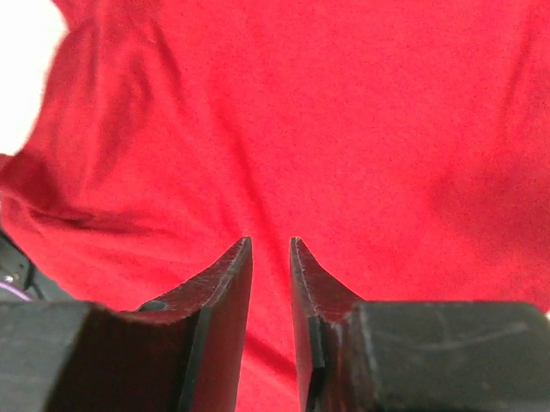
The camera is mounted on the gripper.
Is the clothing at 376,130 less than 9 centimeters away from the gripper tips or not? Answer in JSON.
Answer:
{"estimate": false}
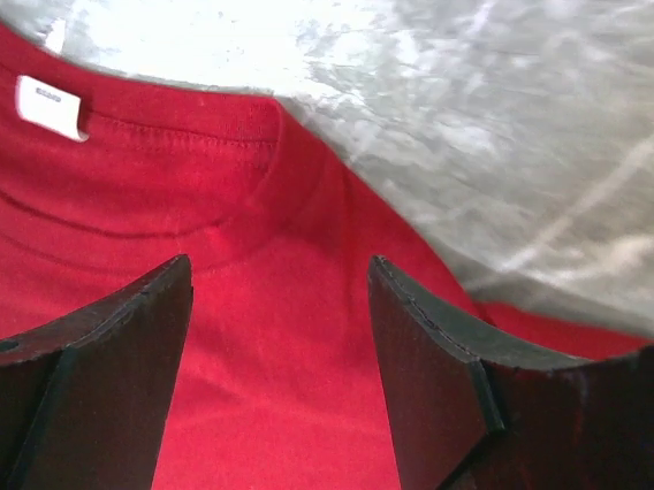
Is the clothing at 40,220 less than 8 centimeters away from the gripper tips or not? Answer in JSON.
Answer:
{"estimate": false}
